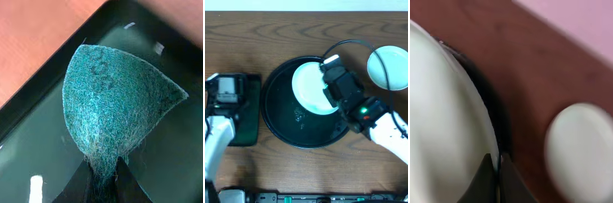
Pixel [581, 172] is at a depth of 34.4 cm.
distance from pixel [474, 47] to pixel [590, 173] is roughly 32.0 cm
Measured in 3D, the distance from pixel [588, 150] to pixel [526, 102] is 15.2 cm.
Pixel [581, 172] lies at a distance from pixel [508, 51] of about 26.7 cm.
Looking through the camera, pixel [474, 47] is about 34.2 cm away.
